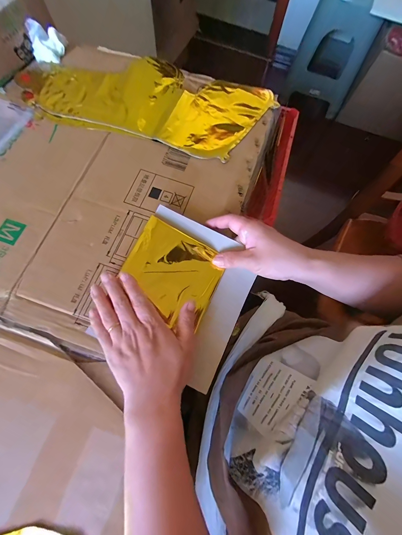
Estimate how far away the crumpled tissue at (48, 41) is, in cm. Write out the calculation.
Edge pixels: (38, 22), (38, 62)
Physical span ≈ 7.3 cm
Span in the image = 62 - 22 = 40 px
Focal length ≈ 240 px
Distance = focal length × physical span / span in the image = 240 × 7.3 / 40 = 43.8 cm
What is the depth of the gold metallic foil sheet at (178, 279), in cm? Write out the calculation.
Edge pixels: (129, 254), (210, 299)
Physical span ≈ 12.3 cm
Span in the image = √((210 - 129)² + (299 - 254)²) = 93 px
Distance = focal length × physical span / span in the image = 240 × 12.3 / 93 = 31.7 cm
